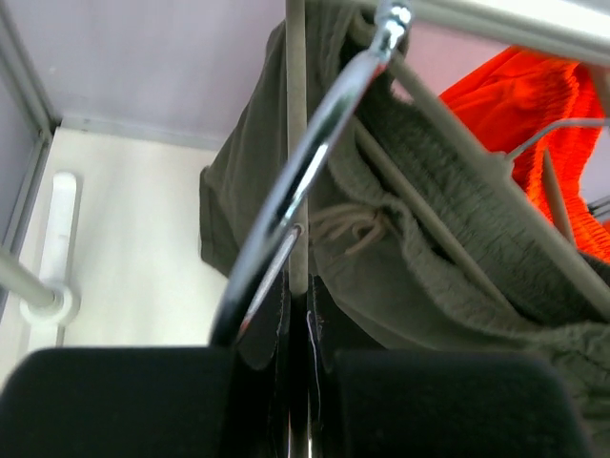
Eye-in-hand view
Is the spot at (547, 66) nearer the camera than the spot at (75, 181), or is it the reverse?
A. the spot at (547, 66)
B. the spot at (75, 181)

A.

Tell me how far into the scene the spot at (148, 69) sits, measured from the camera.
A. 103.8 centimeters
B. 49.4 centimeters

B.

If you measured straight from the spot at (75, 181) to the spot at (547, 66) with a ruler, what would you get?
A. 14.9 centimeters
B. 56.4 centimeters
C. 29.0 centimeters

B.

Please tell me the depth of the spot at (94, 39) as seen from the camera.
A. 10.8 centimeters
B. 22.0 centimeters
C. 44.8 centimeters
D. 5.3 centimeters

C.

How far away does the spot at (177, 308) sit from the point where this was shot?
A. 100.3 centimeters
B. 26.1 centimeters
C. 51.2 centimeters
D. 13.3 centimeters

C.

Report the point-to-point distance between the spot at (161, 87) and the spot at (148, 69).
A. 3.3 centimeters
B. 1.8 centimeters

A.

